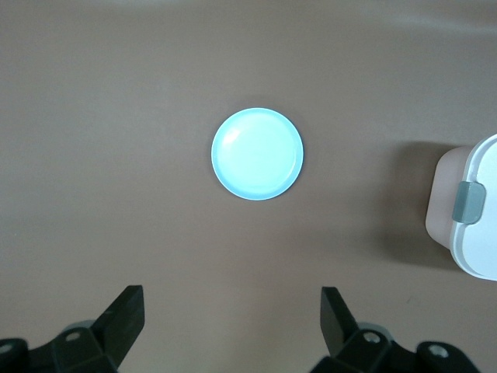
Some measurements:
Question: Does the blue plate fit in 0.4 meters of space side to side?
Answer: Yes

